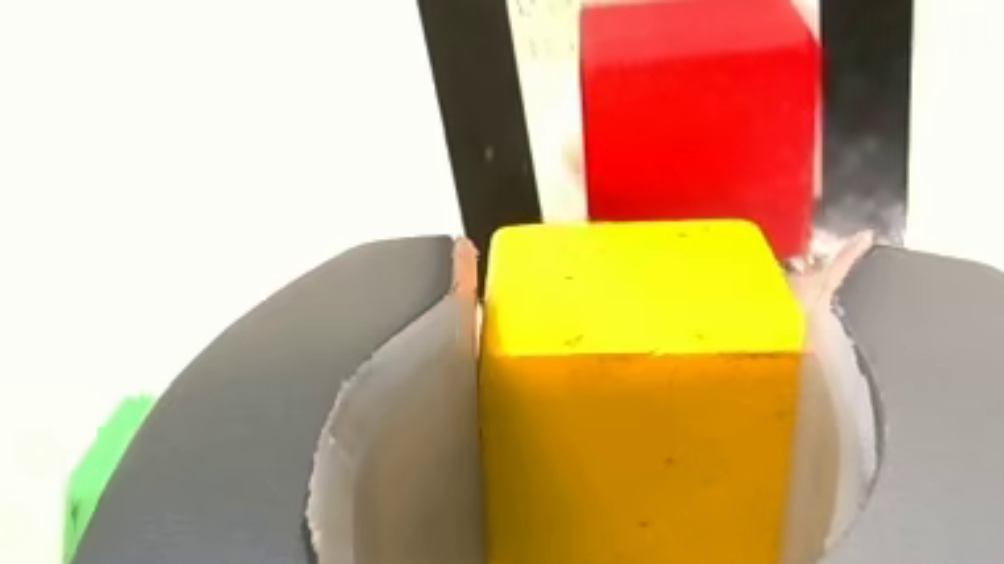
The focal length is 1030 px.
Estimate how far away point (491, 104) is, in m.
0.219
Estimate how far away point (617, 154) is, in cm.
18.1
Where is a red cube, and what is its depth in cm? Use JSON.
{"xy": [702, 114], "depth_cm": 17.6}
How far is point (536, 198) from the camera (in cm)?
23.0
